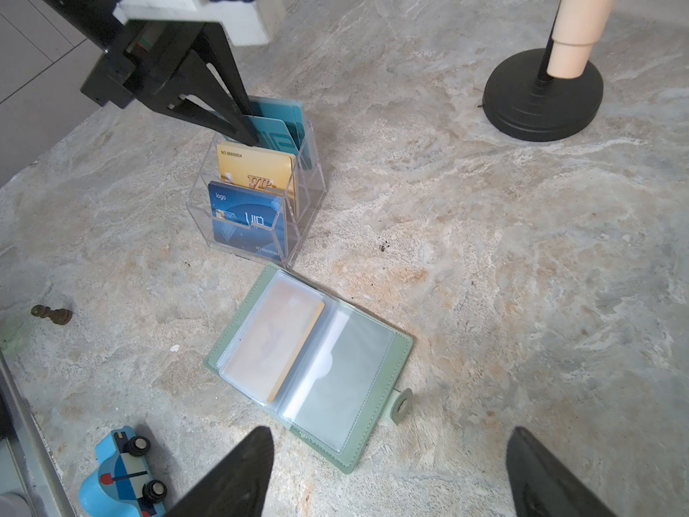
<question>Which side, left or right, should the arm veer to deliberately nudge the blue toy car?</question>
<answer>left</answer>
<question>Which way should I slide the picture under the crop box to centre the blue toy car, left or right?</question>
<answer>right</answer>
